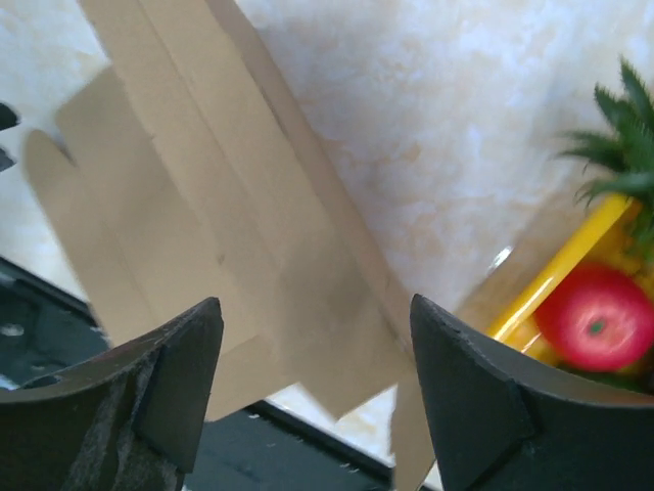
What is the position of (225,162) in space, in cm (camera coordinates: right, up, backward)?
(-5.0, 4.2, -19.6)

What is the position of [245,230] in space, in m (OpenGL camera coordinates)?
(-0.039, 0.009, -0.194)

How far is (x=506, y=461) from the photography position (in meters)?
0.07

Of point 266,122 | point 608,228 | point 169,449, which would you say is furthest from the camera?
point 608,228

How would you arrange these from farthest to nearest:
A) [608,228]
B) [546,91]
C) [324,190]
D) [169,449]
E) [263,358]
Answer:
[263,358], [546,91], [608,228], [324,190], [169,449]

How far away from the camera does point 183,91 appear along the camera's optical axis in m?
0.20

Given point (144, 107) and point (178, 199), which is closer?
point (144, 107)

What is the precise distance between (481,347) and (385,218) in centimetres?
27.2

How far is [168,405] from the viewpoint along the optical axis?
0.10 meters

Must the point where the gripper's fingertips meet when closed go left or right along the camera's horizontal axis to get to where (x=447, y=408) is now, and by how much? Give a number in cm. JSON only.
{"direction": "right", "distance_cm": 3.6}

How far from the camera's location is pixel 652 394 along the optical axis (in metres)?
0.28

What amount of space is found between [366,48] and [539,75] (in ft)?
0.48

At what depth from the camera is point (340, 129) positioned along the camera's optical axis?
36.5 cm

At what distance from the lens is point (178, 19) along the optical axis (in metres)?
0.20

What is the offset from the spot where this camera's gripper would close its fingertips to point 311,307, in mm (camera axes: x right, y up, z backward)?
(-4, -8, -43)

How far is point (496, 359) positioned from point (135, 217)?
413 mm

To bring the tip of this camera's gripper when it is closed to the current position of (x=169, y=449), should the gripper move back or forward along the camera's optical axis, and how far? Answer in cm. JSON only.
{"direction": "back", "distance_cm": 5.3}

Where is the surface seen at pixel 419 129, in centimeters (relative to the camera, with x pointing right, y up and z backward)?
(8.1, 10.5, -35.0)

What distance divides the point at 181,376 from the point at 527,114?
0.34 metres

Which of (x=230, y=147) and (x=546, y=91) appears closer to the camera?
(x=230, y=147)

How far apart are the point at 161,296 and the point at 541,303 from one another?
35.4 centimetres

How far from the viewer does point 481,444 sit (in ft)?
0.28

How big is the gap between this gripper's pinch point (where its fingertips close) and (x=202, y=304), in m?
0.04

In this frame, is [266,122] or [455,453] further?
[266,122]

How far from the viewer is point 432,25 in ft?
1.12

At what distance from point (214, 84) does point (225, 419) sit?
13.41 inches

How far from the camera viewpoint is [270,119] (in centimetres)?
19.3
